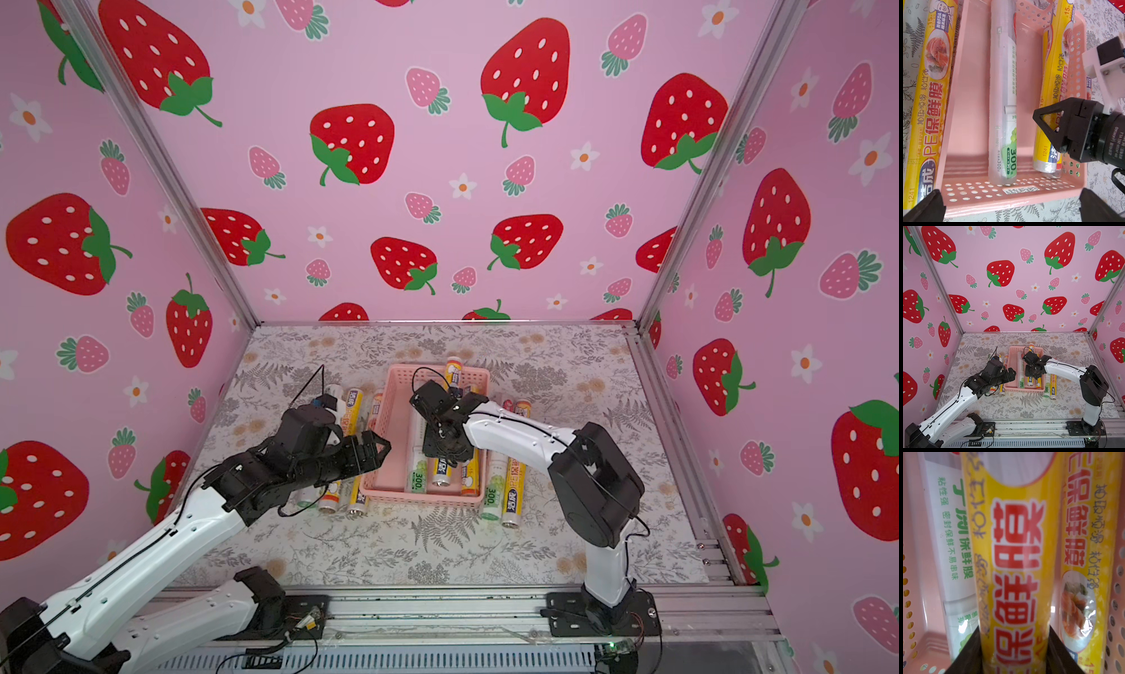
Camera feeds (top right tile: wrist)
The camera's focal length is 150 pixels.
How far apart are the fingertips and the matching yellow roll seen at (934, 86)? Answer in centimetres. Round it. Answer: 17
